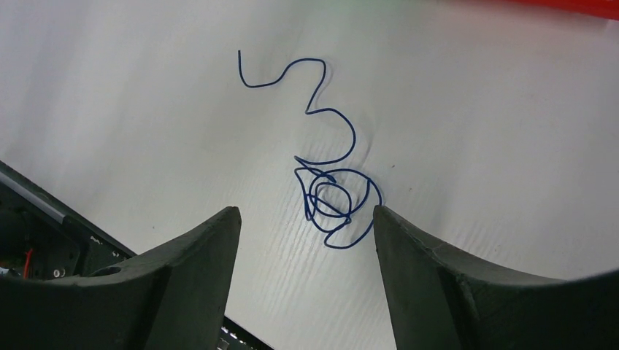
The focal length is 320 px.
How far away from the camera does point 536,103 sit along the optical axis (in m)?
0.205

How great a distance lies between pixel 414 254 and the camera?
8.8cm

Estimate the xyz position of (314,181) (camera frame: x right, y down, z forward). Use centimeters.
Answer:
(0.5, 0.5, 25.1)

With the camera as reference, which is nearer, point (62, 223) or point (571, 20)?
point (571, 20)

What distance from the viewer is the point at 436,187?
22.2cm

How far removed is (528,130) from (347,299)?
172mm

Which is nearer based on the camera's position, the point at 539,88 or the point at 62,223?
the point at 539,88

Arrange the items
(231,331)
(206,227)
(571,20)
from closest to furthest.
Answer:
(206,227) < (571,20) < (231,331)

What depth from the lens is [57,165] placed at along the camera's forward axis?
0.358 metres

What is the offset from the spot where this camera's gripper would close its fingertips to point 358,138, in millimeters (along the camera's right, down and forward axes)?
(40, -46, 94)

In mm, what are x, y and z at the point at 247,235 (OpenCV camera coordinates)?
(-52, 50, 269)

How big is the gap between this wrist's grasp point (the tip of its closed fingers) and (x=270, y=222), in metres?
0.119

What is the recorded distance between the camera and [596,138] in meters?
0.193

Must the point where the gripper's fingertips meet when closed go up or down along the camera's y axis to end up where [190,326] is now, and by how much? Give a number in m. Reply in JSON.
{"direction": "down", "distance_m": 0.024}

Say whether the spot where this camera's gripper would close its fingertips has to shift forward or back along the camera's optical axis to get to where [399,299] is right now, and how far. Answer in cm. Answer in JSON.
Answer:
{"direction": "back", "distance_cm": 4.9}

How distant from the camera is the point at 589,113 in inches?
7.68

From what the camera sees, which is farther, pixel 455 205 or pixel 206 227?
pixel 455 205

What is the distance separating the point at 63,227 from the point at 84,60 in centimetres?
18.9

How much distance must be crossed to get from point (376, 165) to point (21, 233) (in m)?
0.380

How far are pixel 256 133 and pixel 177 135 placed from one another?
8.7 centimetres

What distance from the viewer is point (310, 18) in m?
0.264

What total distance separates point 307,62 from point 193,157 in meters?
0.135

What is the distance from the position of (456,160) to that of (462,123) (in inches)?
1.04

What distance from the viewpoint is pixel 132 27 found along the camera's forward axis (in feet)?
1.095

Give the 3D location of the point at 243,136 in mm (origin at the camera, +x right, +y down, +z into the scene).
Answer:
(-57, -35, 277)

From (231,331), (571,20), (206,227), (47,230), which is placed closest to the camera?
(206,227)

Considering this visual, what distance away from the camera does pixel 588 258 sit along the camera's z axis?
19.0 centimetres
